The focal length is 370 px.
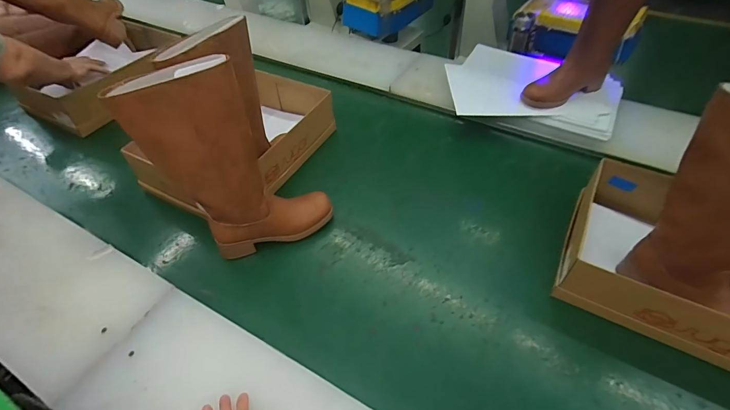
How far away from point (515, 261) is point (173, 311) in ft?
2.27

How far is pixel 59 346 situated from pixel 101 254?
19.2cm

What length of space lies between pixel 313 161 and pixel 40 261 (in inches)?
25.16

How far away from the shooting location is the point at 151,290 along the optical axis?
71.9 centimetres

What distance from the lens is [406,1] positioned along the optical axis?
1.46 metres

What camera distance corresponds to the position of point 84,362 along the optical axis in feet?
2.07

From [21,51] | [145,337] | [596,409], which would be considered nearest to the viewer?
[596,409]

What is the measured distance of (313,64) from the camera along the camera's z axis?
1.41 metres

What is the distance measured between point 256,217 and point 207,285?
169mm

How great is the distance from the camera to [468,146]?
1.08m

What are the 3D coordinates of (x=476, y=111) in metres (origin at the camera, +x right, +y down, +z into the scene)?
(0.326, -0.273, 1.089)

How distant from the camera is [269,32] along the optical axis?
1505mm

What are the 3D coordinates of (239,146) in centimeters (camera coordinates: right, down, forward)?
(-22.5, -10.6, 67.5)

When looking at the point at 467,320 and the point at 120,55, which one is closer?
the point at 467,320

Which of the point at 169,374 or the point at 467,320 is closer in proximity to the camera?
the point at 169,374

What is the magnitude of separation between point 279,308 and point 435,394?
32.9 cm

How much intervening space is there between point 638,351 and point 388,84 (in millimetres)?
989

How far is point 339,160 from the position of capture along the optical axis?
1063mm

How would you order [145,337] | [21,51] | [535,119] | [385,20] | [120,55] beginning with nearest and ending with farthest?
[145,337]
[21,51]
[535,119]
[120,55]
[385,20]

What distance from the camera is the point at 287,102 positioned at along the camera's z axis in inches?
46.23

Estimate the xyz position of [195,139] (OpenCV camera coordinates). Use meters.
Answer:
(-0.284, -0.111, 0.633)

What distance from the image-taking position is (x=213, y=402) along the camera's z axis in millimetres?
581

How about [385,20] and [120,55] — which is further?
[385,20]
